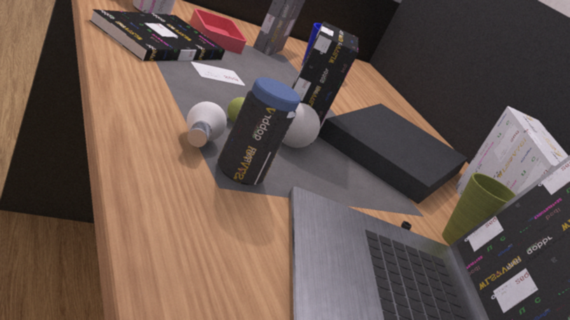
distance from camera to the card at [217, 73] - 104.5 centimeters
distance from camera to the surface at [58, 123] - 142.5 centimeters
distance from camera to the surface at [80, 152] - 148.4 centimeters
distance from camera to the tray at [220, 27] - 126.8 centimeters
